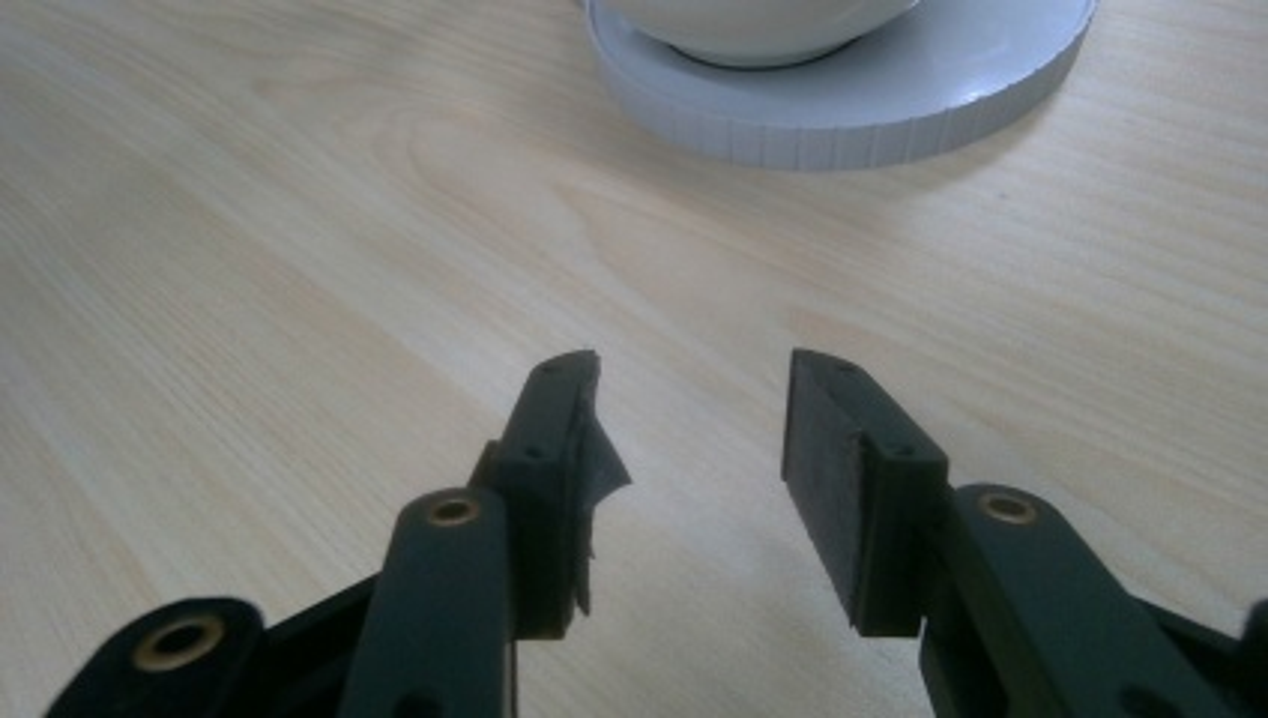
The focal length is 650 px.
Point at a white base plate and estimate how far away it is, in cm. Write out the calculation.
Location: (952, 70)
Edges: (608, 85), (1057, 85)
Size in the image = 1057 - 608 = 449 px
Real size ~ 13.4 cm
Distance = focal length * real size / size in the image = 650 * 13.4 / 449 = 19.4 cm
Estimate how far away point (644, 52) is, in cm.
20.9
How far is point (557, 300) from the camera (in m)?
0.178
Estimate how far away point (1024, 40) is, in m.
0.185
